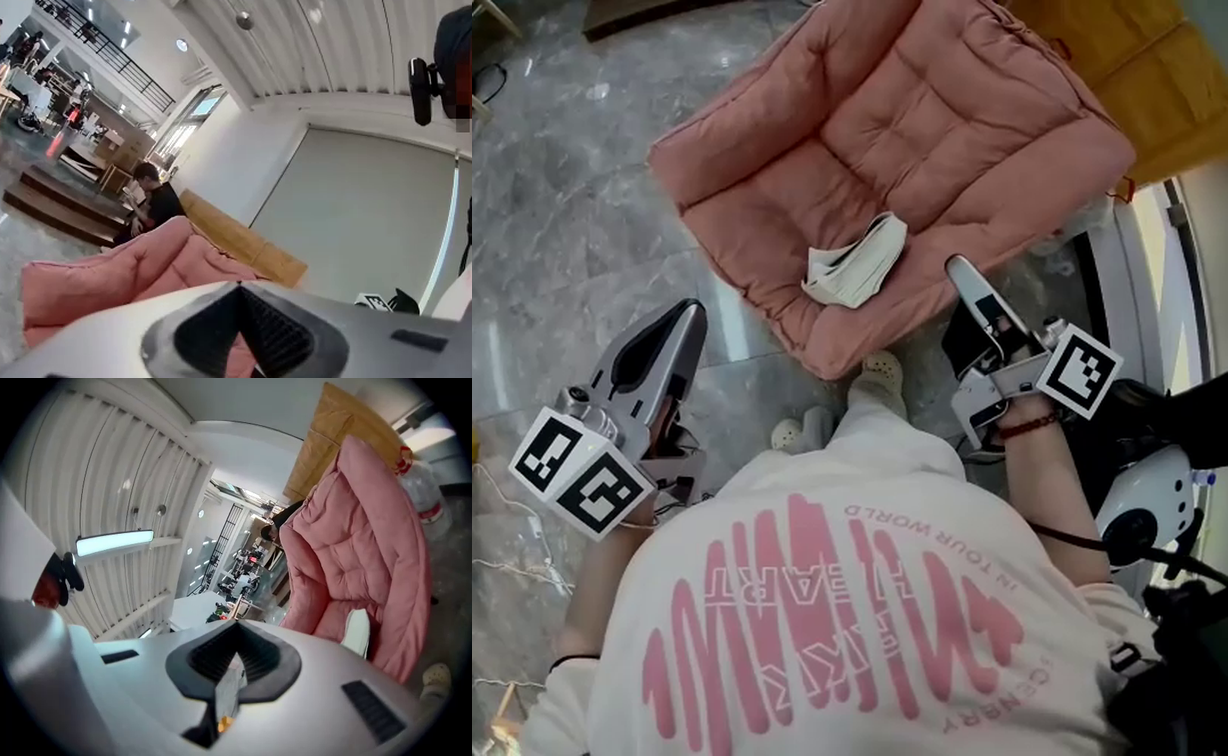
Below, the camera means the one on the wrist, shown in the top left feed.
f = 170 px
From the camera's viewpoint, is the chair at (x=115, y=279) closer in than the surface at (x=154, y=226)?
Yes
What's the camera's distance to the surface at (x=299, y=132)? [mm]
2047 millimeters
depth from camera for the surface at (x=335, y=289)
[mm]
1065 millimeters
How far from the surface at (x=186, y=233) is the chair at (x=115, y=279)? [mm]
375 millimeters
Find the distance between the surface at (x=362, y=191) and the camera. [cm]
133.7 centimeters
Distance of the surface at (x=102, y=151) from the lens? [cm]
249.9 centimeters
